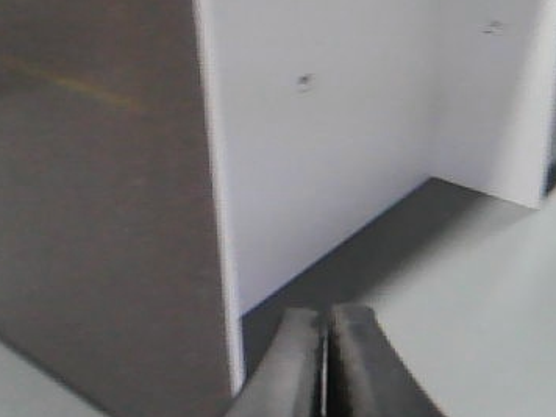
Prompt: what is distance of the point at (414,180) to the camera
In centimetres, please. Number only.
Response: 205.0

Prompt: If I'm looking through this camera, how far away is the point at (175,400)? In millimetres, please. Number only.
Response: 1209

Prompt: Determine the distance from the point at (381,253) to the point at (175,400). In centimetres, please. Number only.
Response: 72.3

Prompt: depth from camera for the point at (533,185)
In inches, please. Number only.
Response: 76.0

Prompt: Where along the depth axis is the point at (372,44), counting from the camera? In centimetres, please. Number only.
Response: 169.1

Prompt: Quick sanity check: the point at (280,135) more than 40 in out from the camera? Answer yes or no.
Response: Yes

